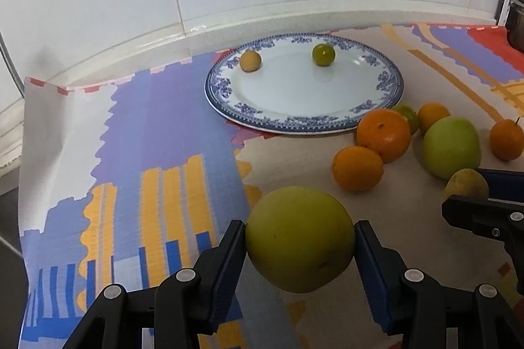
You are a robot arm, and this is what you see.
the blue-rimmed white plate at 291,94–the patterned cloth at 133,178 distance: 174 millimetres
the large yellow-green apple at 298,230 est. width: 47 millimetres
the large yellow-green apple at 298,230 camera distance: 100 millimetres
